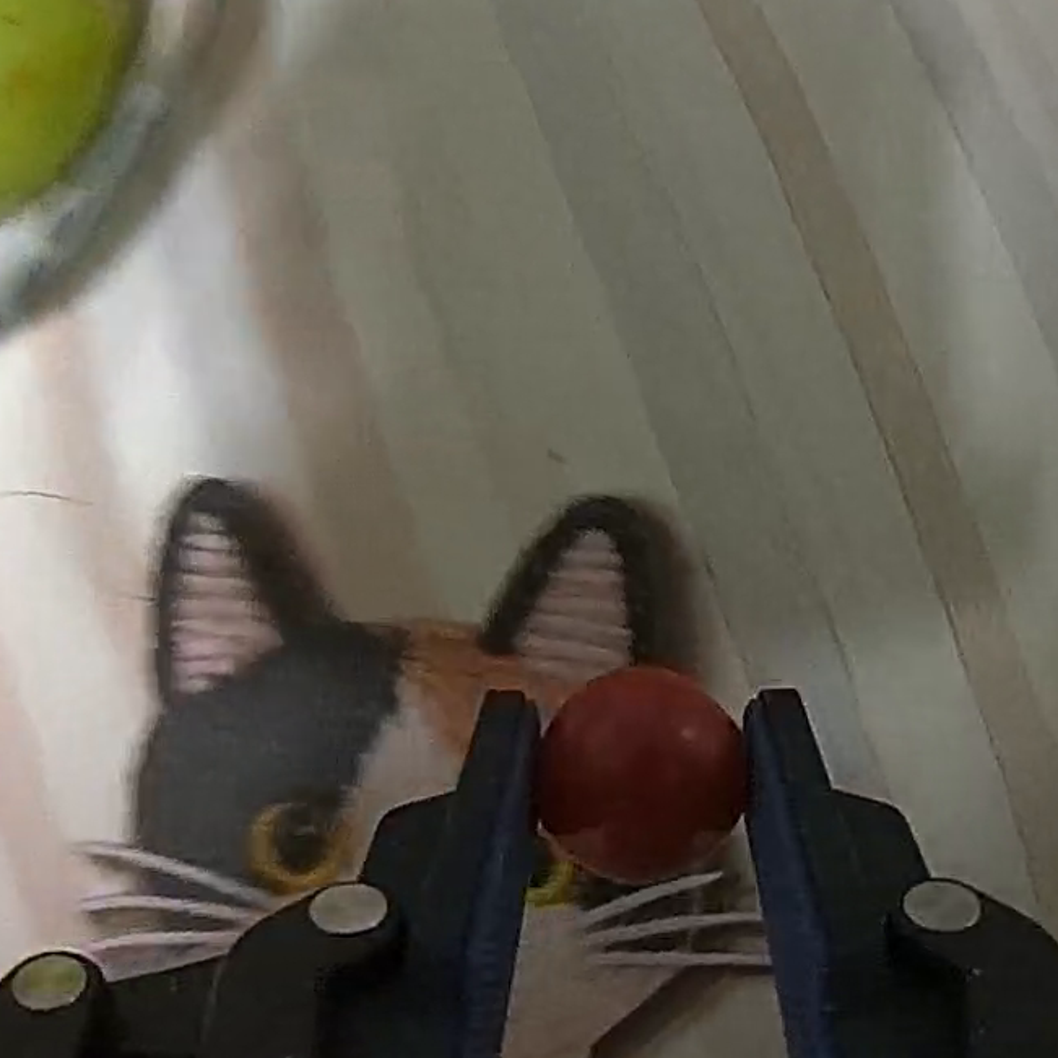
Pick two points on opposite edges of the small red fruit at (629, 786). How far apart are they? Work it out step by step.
Real size ≈ 2.4 cm
Edges: (562, 854), (715, 701)
Size in the image = √((715 - 562)² + (854 - 701)²) = 216 px
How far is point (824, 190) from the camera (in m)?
0.190
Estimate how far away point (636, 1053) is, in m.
0.164
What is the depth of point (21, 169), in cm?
13.5
